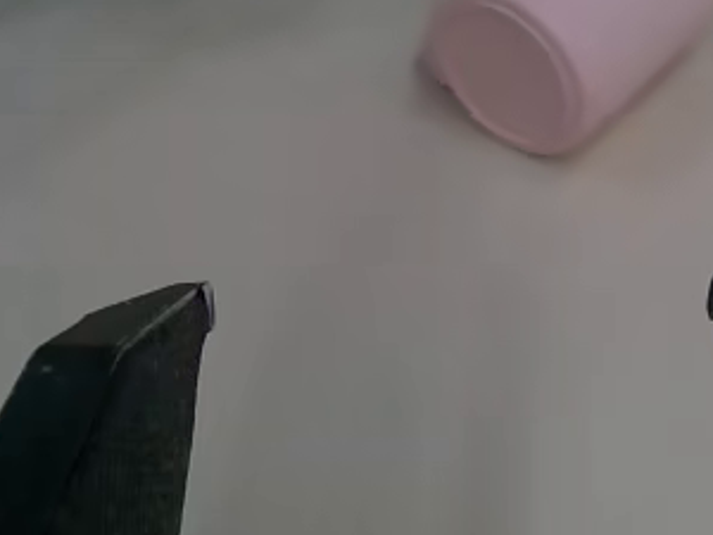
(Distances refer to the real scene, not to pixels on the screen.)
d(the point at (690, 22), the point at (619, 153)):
2.1 inches
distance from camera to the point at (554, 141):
13.1 inches
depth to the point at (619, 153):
13.8 inches
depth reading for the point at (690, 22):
12.9 inches
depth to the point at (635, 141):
13.8 inches
